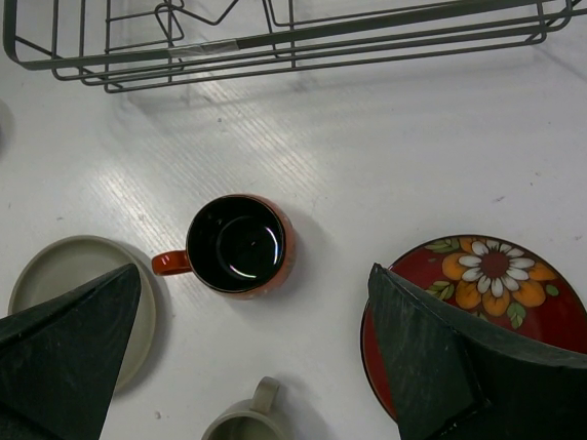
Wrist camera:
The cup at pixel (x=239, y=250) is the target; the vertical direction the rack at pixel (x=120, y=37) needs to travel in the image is down.
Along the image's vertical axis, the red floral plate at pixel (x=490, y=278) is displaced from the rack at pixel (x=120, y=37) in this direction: down.
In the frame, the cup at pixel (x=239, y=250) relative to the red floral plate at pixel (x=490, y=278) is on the left.
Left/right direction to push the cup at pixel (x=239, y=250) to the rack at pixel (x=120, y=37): left.
